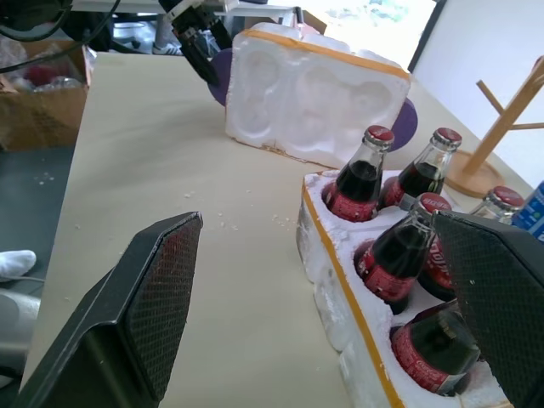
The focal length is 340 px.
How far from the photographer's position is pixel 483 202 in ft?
0.895

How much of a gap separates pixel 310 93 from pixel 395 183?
7.59 inches

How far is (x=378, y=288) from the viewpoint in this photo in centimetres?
29.0

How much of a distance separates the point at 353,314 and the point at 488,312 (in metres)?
0.219

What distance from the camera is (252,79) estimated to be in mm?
490

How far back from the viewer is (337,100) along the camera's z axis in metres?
0.489

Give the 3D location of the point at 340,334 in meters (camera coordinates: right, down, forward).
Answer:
(0.067, 0.121, 0.307)

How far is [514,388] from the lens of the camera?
0.066 metres

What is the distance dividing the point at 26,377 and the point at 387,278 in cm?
32.9

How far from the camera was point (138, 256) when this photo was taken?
0.069 metres

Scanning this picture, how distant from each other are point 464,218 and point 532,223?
0.491 m

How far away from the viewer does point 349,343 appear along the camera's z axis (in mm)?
288

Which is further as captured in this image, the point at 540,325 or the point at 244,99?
the point at 244,99

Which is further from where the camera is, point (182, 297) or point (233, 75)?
point (233, 75)

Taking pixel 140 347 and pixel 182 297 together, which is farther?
pixel 182 297

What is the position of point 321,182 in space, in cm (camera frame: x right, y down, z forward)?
(6.0, -2.4, 37.7)

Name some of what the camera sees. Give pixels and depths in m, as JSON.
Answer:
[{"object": "bottles", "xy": [357, 183], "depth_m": 0.333}]

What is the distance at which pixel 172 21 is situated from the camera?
0.464 m
